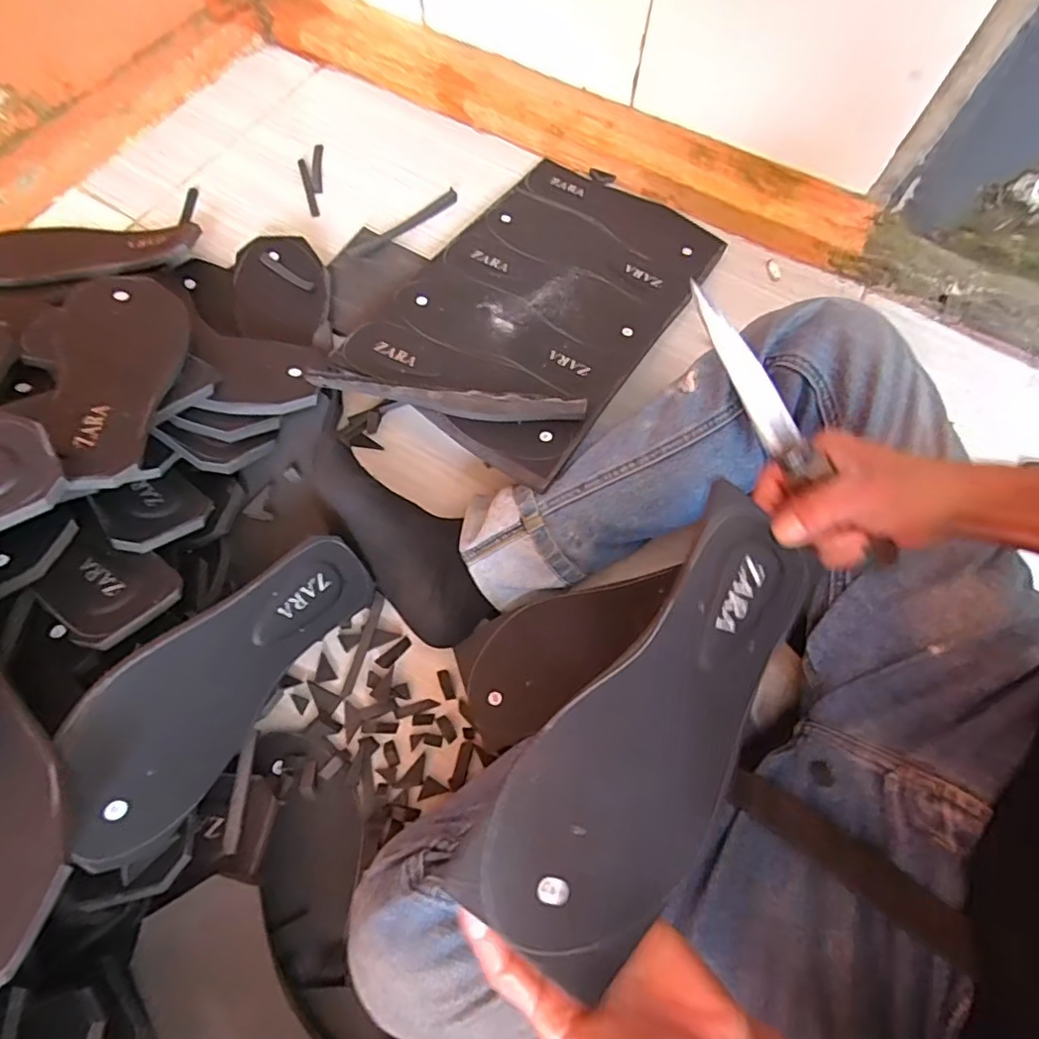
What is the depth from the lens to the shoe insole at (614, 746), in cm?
29.8
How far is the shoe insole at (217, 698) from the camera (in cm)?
41.5
